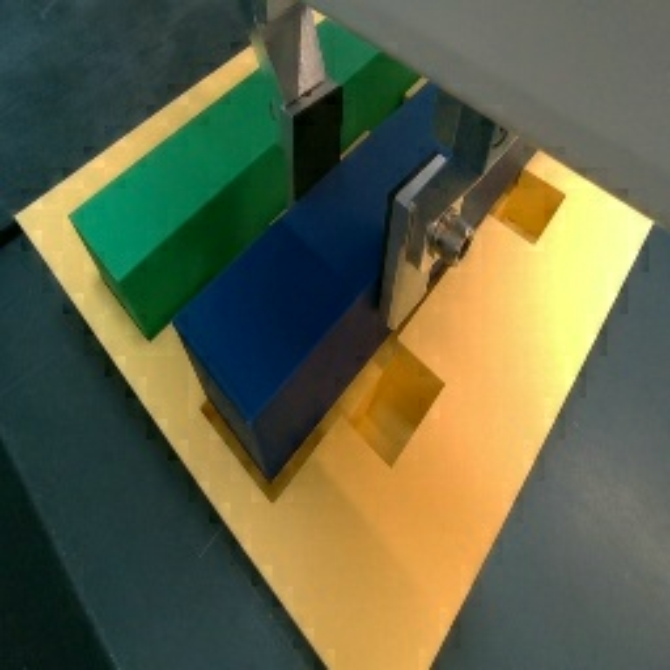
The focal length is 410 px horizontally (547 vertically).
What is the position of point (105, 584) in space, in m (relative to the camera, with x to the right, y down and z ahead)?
(-0.096, 0.081, 0.177)

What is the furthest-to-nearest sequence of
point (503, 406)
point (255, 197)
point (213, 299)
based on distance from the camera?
point (255, 197) → point (503, 406) → point (213, 299)

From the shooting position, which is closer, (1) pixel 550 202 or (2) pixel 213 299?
(2) pixel 213 299

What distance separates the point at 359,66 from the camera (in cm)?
19.6

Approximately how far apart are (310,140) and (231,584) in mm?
140

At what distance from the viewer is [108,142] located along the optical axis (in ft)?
0.960

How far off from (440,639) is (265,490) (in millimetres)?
64

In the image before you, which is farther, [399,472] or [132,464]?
[132,464]

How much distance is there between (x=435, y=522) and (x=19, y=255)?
0.922 feet

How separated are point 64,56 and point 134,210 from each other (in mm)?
189

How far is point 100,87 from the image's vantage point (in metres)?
0.288

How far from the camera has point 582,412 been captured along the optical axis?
203 millimetres

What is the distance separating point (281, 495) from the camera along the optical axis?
0.449 feet

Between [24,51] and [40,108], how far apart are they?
2.6cm

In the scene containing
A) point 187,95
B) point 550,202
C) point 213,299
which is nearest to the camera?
point 213,299

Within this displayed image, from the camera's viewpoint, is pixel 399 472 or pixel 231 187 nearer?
pixel 399 472

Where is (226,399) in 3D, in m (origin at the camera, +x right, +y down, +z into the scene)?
(-0.029, 0.013, 0.120)

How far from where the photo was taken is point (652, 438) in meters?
0.196

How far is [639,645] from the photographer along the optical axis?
0.161m

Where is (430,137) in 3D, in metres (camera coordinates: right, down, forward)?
(0.040, -0.059, 0.159)

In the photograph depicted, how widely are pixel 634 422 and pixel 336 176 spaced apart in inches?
6.83

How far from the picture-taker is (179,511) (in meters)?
0.189

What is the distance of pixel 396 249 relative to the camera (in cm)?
11.6
